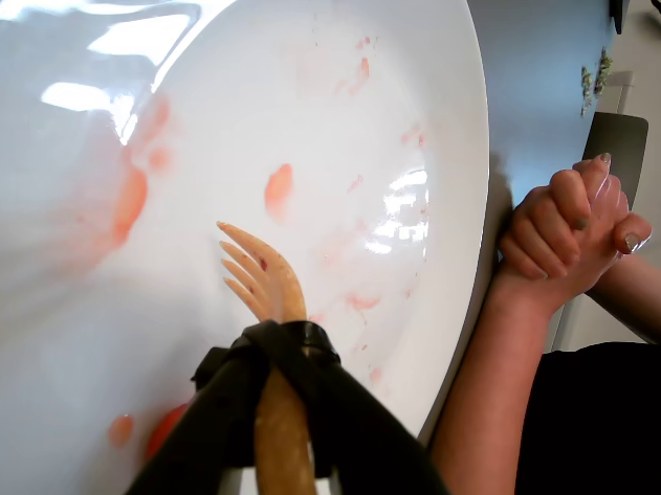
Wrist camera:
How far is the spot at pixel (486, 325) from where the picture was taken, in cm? 38.9 cm
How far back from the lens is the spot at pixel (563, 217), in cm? 36.0 cm
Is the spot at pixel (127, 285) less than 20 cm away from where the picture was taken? Yes
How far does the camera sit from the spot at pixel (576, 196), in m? 0.348 m
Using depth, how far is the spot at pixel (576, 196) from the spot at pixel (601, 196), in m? 0.029 m
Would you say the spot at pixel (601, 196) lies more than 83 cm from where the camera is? No
